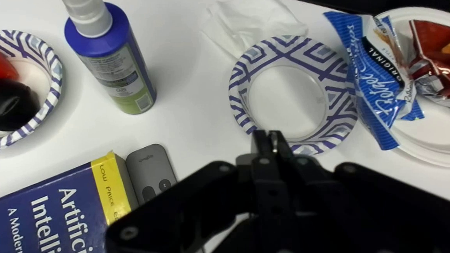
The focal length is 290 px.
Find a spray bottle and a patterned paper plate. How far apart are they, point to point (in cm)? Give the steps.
Spray bottle: pixel (100, 39), depth ≈ 22.0 cm
Patterned paper plate: pixel (297, 51), depth ≈ 35.8 cm
Offset in the image plane ≈ 19.4 cm
Depth offset = 35.8 - 22.0 = 13.8 cm
Straight-line distance = √(offset in the image plane² + depth offset²) = √(19.4² + 13.8²) = 23.8 cm
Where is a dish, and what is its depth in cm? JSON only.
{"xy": [428, 138], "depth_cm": 34.4}
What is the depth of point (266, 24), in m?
0.388
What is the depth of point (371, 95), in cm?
27.9
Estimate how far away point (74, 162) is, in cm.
32.6
